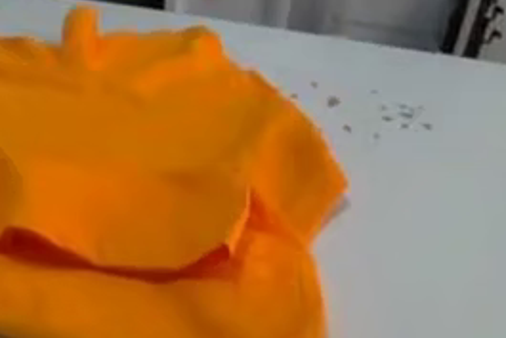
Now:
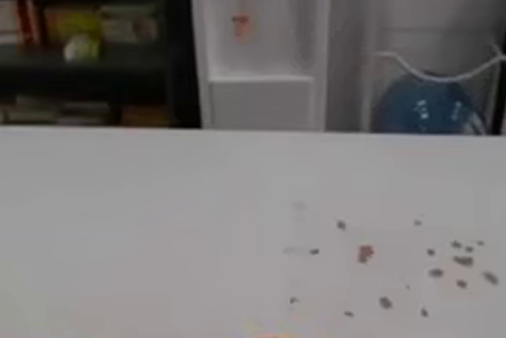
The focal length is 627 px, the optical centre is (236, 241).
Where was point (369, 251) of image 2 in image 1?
[336, 100]
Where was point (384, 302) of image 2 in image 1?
[347, 129]
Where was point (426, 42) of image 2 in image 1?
[374, 37]
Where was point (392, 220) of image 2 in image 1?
[354, 87]
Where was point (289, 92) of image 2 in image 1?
hidden
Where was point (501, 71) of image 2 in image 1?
hidden
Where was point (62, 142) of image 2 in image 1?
[75, 6]
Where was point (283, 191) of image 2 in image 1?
[268, 61]
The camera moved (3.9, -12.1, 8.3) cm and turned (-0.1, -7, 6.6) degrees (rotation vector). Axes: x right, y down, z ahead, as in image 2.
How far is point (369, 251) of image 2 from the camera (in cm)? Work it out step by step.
Match in image 1: (336, 100)
Lens distortion: small
With the camera's turn undone = (336, 100) rotated by (0.1, 7, -6.6) degrees = (399, 80)
Shift in y = 80 - 251 = -171 px
Pixels from centre = 80 - 241 = -161 px
Depth = (focal length * move down - pixels from centre * move ahead) / shift = (627 * (-12.1) - (-161) * 8.3) / (-171) = (-7586.7 - (-1336.3)) / (-171) = -6250.4 / (-171) = 36.6 cm
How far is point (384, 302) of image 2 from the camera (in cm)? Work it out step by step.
Match in image 1: (347, 129)
Lens distortion: small
With the camera's turn undone = (347, 129) rotated by (0.1, 7, -6.6) degrees = (414, 108)
Shift in y = 108 - 302 = -194 px
Pixels from centre = 108 - 241 = -133 px
Depth = (focal length * move down - pixels from centre * move ahead) / shift = (627 * (-12.1) - (-133) * 8.3) / (-194) = (-7586.7 - (-1103.9)) / (-194) = -6482.8 / (-194) = 33.4 cm
